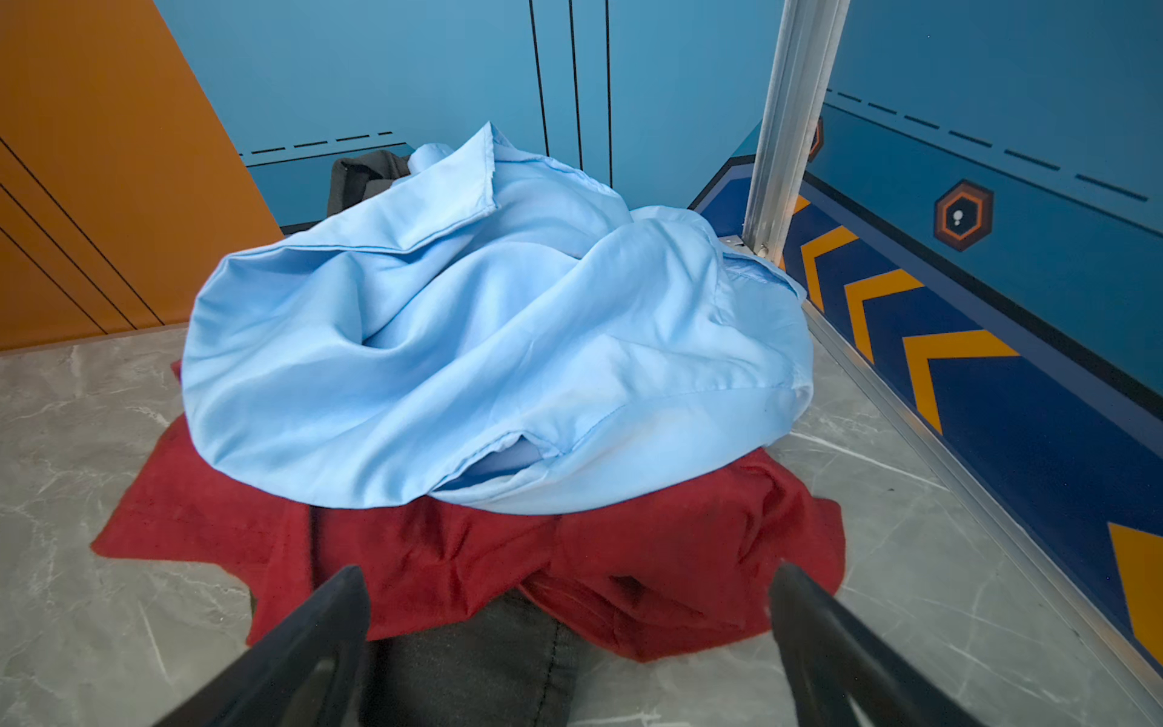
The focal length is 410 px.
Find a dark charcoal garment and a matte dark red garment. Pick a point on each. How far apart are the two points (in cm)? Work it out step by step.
Dark charcoal garment: at (472, 661), depth ≈ 19.3 cm
Matte dark red garment: at (441, 554), depth ≈ 21.1 cm
Difference in the image plane ≈ 4.4 cm
Depth difference = 21.1 - 19.3 = 1.8 cm
Distance = √(difference in the image plane² + depth difference²) = √(4.4² + 1.8²) = 4.8 cm
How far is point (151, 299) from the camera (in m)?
0.51
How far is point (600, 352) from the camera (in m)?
0.21
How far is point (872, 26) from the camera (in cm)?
35.5
